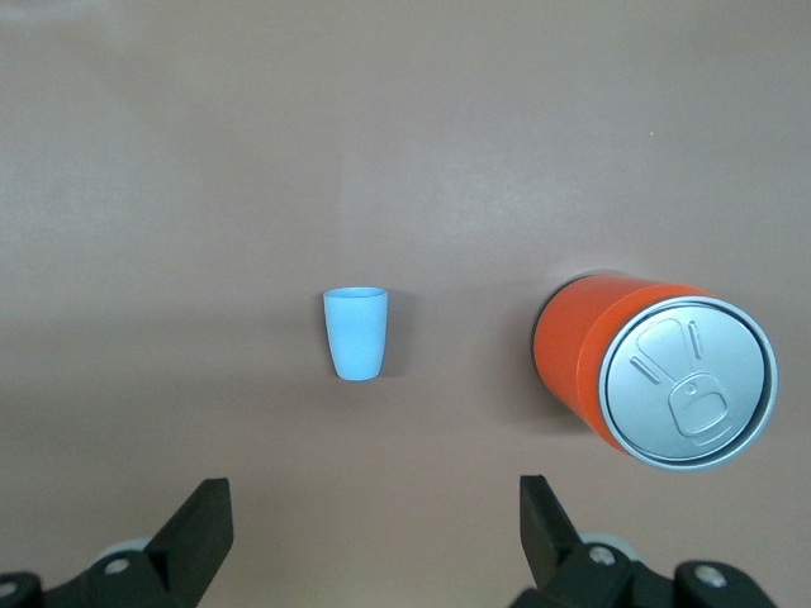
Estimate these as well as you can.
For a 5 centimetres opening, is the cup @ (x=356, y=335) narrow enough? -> No
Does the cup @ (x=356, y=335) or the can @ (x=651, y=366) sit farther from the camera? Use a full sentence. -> As for the cup @ (x=356, y=335) and the can @ (x=651, y=366), the farther away is the cup.
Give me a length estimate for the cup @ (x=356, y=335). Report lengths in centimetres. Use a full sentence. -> The true length of the cup @ (x=356, y=335), not its pixel size, is 12.2 centimetres.
